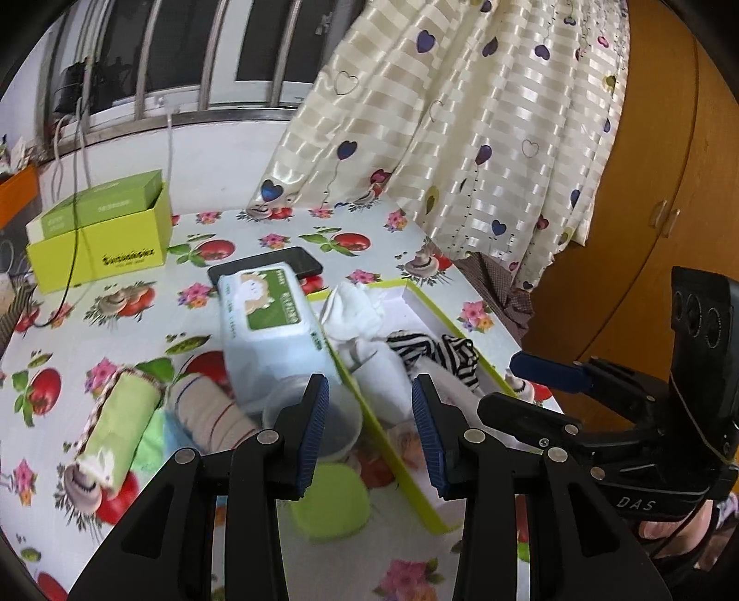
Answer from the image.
Along the viewing direction, how far away is the lime lid seen at <333, 504>? Answer in a sentence.
From the viewpoint of this photo, the lime lid seen at <333, 504> is 14.1 centimetres away.
Compute the norm of the vector from the lime lid seen at <333, 504> to the curtain seen at <462, 138>. Answer in a sentence.
Between the lime lid seen at <333, 504> and the curtain seen at <462, 138>, the distance is 66.9 centimetres.
the depth at the curtain seen at <462, 138>? Answer in a sentence.
Judging by eye, the curtain seen at <462, 138> is 52.4 centimetres from the camera.
What's the depth to the striped beige roll seen at <208, 416>? Answer in a sentence.
In camera coordinates, the striped beige roll seen at <208, 416> has a depth of 17.1 centimetres.
Compute the depth difference, the black phone seen at <302, 263> minus pixel <169, 381>. Answer in a sentence.
Relative to pixel <169, 381>, the black phone seen at <302, 263> is further back by 18.6 centimetres.
Pixel <455, 287> and the wipes pack seen at <265, 315>: which one is nearer to the camera? Answer in a sentence.
Looking at pixel <455, 287> and the wipes pack seen at <265, 315>, the camera sits closer to the wipes pack seen at <265, 315>.
How far away does pixel <238, 240> sit from the point where this was shot? Tell me briefly.
The distance from the camera to pixel <238, 240> is 44.7 centimetres.
how far away is pixel <472, 315> from the camera in this shot
Tell me briefly.
The distance from the camera to pixel <472, 315> is 39.8 centimetres.
